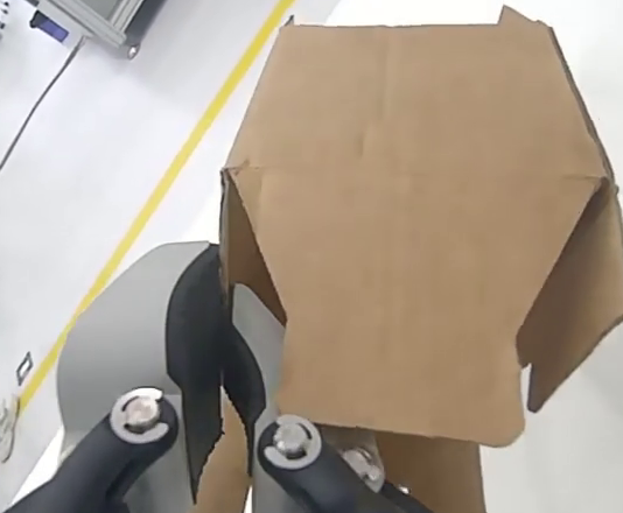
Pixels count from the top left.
Query: Tell me how far into the scene the spot at (54, 303) sits, measured from the camera. (Unit: centimeters) Use a full sentence.
Result: The spot at (54, 303) is at a depth of 229.7 cm.
Query: What distance separates the spot at (302, 330) from the carton near (419, 231), in centimeters? Use a full sentence.
Result: Measured point to point, the spot at (302, 330) and the carton near (419, 231) are 3.8 cm apart.
Query: What's the length of the vector from the spot at (54, 303) to the spot at (56, 231), in centimeters? Use a full sentence.
Result: The distance separating the spot at (54, 303) and the spot at (56, 231) is roughly 46.0 cm.
